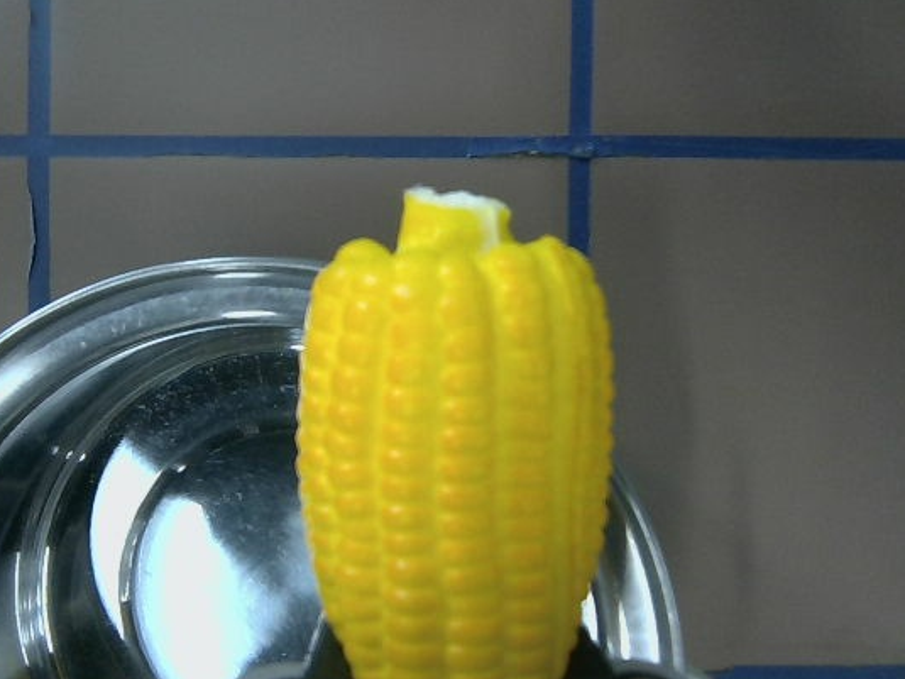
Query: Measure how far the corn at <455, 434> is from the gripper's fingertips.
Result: 64 millimetres from the fingertips.
